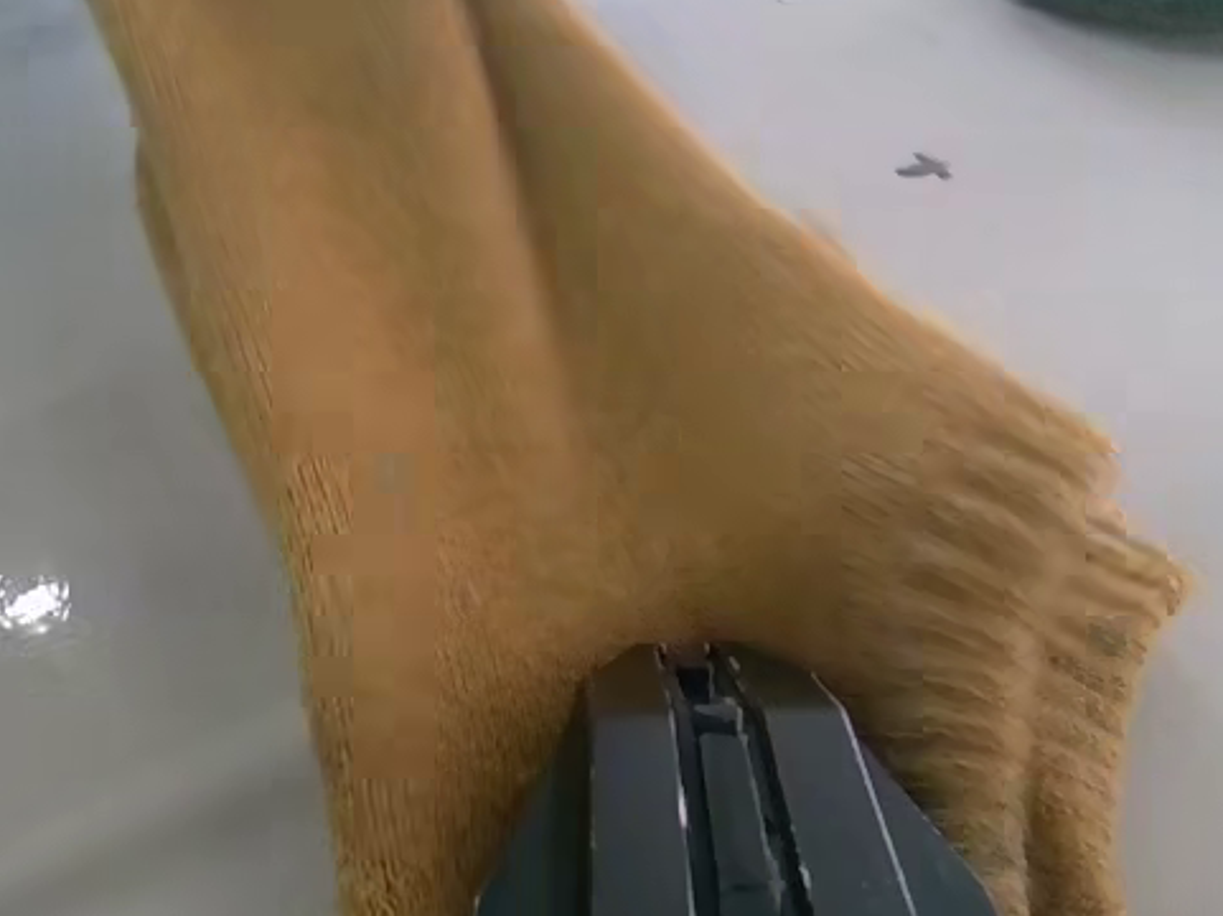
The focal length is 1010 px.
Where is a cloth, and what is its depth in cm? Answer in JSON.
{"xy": [560, 408], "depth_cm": 10.9}
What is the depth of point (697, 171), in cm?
11.8
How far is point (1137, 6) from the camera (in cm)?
17.8
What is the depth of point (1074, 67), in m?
0.18
